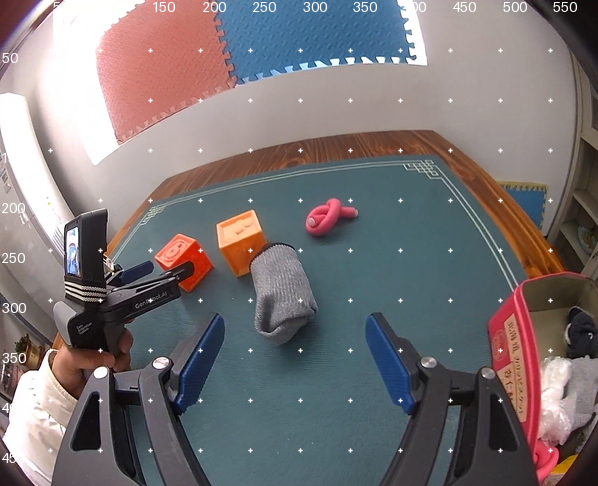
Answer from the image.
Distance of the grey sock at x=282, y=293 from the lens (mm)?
191 mm.
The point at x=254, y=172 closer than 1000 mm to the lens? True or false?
True.
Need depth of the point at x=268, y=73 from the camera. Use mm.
545 mm.
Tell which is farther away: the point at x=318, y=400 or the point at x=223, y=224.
The point at x=223, y=224.
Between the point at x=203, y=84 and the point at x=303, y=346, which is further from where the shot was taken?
The point at x=203, y=84.
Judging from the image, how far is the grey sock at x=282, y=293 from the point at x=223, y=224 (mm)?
152 mm.
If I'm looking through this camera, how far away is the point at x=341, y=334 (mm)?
208 mm.
